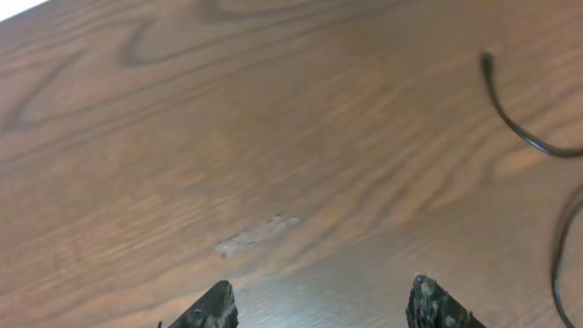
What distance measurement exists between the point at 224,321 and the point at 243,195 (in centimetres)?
29.1

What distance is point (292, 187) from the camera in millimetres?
369

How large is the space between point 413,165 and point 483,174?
0.067 metres

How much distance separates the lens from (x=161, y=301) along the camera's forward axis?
368 millimetres

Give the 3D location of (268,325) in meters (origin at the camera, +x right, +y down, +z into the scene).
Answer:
(-0.021, 0.150, 0.356)

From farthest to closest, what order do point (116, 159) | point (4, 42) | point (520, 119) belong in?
point (4, 42) > point (116, 159) > point (520, 119)

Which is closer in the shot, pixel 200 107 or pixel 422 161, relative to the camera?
pixel 422 161

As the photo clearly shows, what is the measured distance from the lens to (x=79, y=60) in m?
0.405

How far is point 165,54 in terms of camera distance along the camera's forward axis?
1.303 ft

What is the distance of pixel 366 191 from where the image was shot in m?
0.362

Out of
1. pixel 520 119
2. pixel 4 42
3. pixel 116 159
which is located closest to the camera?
pixel 520 119

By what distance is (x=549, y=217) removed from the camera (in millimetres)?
343

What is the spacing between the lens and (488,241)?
34.6 cm

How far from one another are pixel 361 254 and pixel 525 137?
0.190m

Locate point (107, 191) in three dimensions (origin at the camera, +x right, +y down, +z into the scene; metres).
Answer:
(-0.178, 0.027, 0.386)

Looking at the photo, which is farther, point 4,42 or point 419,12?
point 4,42

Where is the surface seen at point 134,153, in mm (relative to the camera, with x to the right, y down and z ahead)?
(-153, -10, 388)

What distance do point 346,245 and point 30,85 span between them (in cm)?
35.4

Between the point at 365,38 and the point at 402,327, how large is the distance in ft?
0.908

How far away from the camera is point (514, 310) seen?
33.6 cm

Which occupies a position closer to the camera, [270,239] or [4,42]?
[270,239]

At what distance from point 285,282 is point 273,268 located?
0.65 inches

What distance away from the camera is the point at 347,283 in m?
0.354
